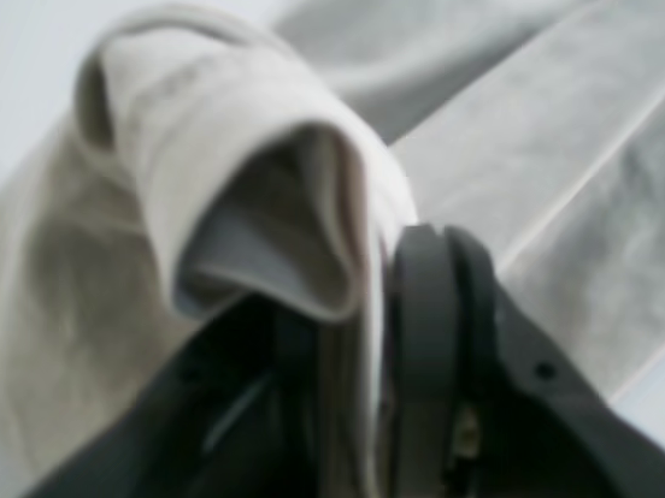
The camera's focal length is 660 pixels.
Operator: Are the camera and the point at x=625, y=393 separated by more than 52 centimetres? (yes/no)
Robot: no
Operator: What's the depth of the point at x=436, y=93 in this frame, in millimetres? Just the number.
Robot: 229
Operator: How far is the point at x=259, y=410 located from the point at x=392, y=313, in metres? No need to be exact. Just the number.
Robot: 0.02
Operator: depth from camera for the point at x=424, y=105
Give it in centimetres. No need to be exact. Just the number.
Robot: 23
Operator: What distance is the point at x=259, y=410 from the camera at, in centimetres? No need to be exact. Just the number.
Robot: 9
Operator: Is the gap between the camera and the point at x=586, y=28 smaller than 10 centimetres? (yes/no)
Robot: no
